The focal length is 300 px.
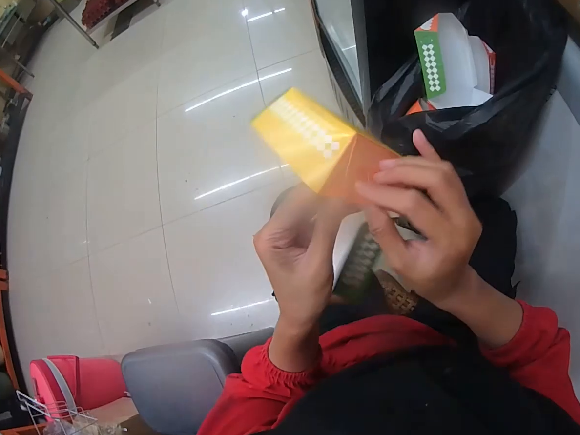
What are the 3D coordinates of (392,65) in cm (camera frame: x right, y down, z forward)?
(18.8, -29.1, 50.1)

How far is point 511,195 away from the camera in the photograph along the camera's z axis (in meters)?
0.496

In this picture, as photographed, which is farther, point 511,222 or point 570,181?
point 511,222

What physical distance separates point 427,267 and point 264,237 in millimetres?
115

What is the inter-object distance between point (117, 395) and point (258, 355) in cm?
111.2

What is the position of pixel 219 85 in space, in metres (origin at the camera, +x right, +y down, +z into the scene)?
(-0.388, -0.669, 1.442)

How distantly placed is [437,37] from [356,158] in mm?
299

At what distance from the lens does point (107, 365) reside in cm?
95.8

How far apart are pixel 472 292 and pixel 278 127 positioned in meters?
0.216

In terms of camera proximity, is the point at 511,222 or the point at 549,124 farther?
the point at 511,222

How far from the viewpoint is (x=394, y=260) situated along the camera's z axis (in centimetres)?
20.1

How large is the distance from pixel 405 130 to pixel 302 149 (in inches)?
9.69

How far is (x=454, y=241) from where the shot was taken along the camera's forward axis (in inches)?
6.50

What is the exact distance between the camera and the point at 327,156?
7.60 inches

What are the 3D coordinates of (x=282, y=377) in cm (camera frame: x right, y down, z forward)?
(-1.4, 17.8, 30.4)

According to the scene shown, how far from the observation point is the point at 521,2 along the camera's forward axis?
0.812 feet

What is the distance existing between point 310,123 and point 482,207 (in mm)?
514

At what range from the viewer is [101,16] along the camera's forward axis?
1581 mm

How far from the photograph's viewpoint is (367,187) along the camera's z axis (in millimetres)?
188

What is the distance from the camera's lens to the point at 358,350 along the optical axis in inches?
16.74
